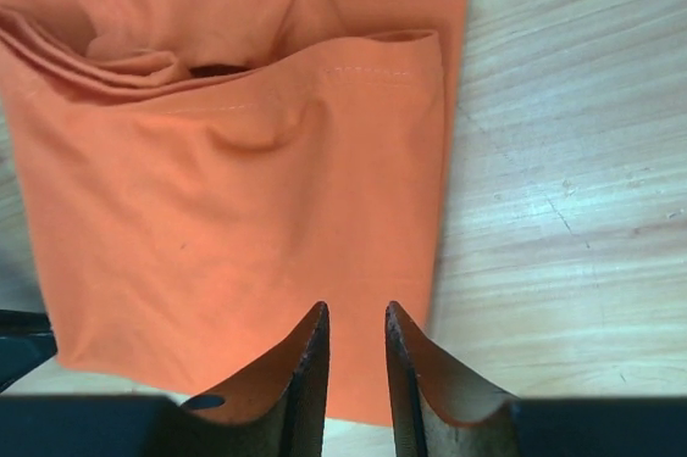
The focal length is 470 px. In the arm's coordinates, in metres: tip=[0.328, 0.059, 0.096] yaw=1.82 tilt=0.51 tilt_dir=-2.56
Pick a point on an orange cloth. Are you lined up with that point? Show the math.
Orange cloth: pixel (201, 205)
Going straight down, the gripper lands at: (384, 244)
Error right in the picture ~ -0.084 m
Error up in the picture ~ 0.013 m
Picture right, in the arm's axes = (cos(yaw), sin(yaw)) = (cos(1.82), sin(1.82)) = (-0.247, 0.969)
Picture up, in the arm's axes = (-sin(yaw), cos(yaw)) = (-0.969, -0.247)
Move = error right * picture right + error up * picture up = -0.084 * (-0.247, 0.969) + 0.013 * (-0.969, -0.247) = (0.008, -0.085) m
New position = tip + move = (0.328, 0.059) + (0.008, -0.085) = (0.336, -0.026) m
Length of the move = sqrt(0.008**2 + (-0.085)**2) = 0.085 m
Lined up (within 0.02 m)? 0.085 >= 0.02, so no
